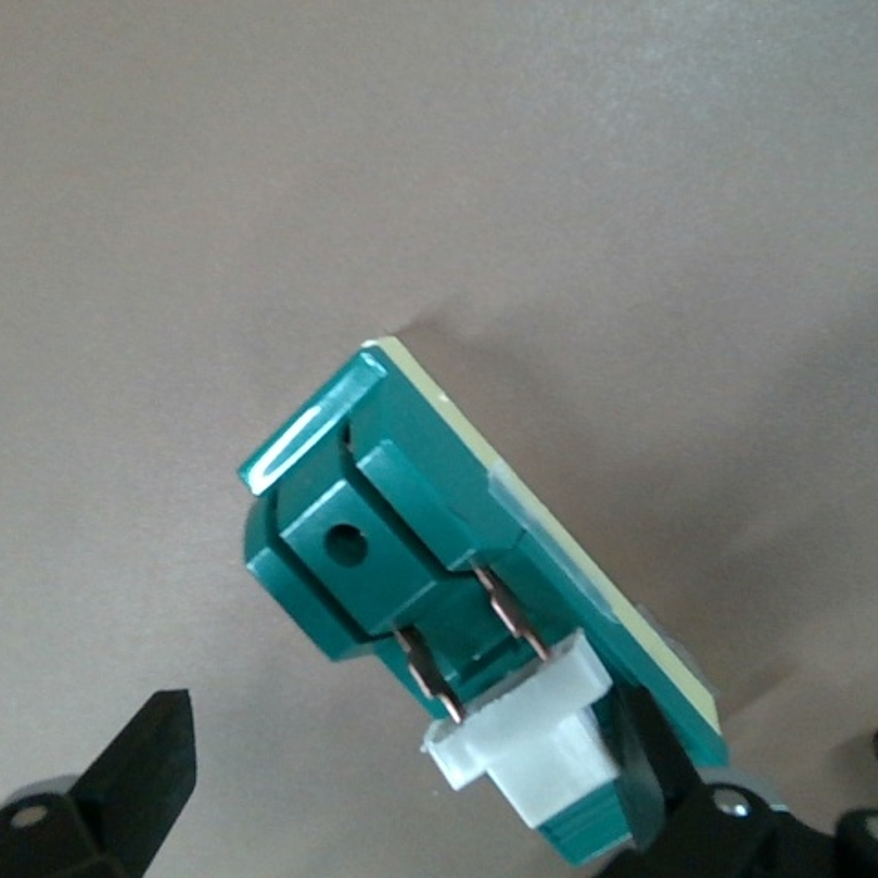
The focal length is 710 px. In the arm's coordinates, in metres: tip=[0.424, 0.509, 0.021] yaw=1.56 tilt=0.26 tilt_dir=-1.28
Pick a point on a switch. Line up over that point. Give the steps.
Switch: at (463, 624)
Spot straight below the gripper: (429, 650)
Gap right in the picture ≈ 0.017 m
Gap up in the picture ≈ 0.024 m
Picture right, in the arm's axes = (cos(yaw), sin(yaw)) = (cos(1.56), sin(1.56)) = (0.011, 1.000)
Picture up, in the arm's axes = (-sin(yaw), cos(yaw)) = (-1.000, 0.011)
Move = gap right * picture right + gap up * picture up = 0.017 * (0.011, 1.000) + 0.024 * (-1.000, 0.011) = (-0.024, 0.017) m
New position = tip + move = (0.424, 0.509) + (-0.024, 0.017) = (0.400, 0.526) m
Length of the move = sqrt((-0.024)^2 + 0.017^2) = 0.029 m
Lined up already (within 0.02 m)? 0.029 >= 0.02, so no
